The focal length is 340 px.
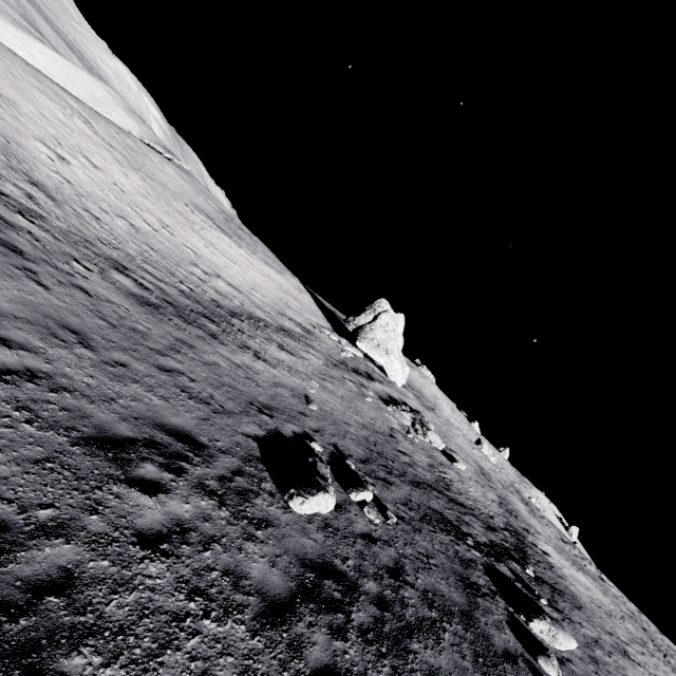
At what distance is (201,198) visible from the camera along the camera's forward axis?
38406 mm

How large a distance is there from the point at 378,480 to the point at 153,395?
847cm

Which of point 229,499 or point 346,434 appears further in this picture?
point 346,434

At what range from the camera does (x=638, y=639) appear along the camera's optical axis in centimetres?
1645

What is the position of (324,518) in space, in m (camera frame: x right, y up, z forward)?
(-0.34, -4.60, 8.62)

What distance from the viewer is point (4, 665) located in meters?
3.15

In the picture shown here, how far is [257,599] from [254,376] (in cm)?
944

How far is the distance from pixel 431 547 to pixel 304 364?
11.7 metres

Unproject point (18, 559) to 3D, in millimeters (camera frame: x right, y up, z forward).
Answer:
(-3711, -2570, 3926)

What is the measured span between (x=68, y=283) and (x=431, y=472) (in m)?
17.1

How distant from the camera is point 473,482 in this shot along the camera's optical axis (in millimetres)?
20391

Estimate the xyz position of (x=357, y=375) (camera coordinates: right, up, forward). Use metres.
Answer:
(1.48, -2.84, 25.62)

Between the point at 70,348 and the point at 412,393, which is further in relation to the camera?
the point at 412,393

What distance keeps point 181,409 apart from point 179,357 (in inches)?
121

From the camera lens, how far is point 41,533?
4293 millimetres

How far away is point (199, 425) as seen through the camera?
873 centimetres

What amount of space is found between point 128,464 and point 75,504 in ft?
4.09

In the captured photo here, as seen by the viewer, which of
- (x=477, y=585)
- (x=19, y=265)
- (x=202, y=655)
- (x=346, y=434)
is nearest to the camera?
(x=202, y=655)

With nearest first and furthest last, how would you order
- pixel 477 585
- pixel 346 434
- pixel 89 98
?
pixel 477 585, pixel 346 434, pixel 89 98

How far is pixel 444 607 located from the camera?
27.5 feet

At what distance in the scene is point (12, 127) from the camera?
57.4 feet

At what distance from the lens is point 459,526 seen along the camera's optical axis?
13.6 meters

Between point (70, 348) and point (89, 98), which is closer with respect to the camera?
point (70, 348)
